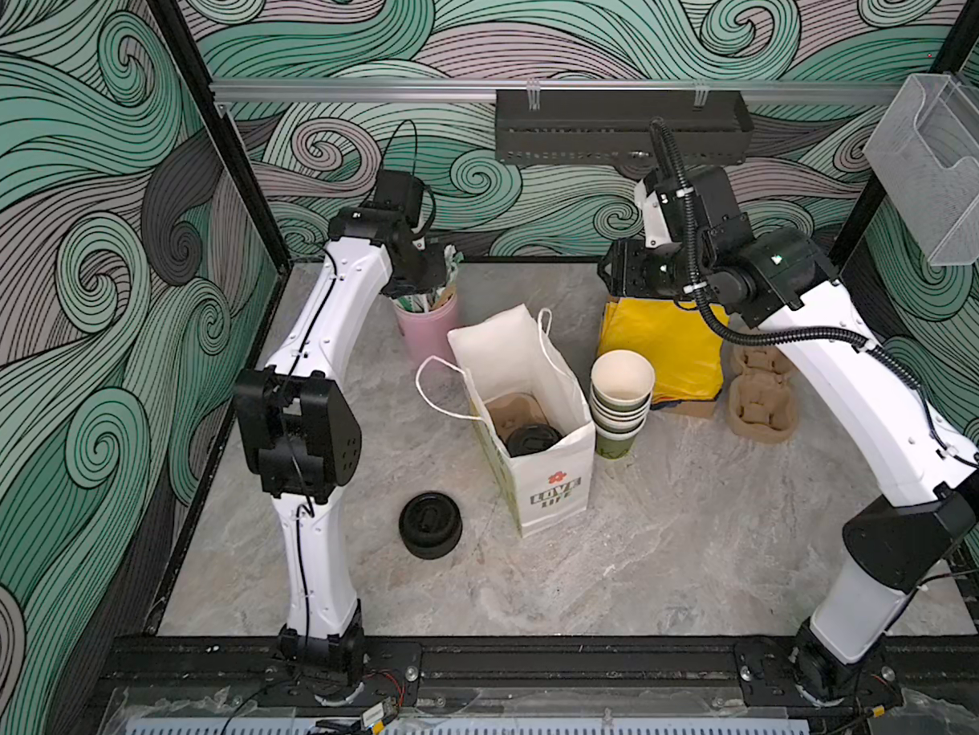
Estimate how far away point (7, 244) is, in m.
0.624
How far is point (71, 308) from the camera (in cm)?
71.3
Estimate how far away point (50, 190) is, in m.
0.682
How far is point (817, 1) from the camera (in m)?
0.878
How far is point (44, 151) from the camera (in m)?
0.668
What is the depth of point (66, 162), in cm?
70.4
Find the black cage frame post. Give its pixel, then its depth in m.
(275, 249), 1.219 m
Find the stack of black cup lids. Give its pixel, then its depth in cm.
(431, 524), 83.4 cm
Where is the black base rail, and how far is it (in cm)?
(763, 669), 74.4 cm
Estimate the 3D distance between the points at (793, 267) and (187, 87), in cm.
95.6
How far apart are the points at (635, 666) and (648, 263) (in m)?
0.535
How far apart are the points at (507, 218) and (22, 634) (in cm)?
92.4
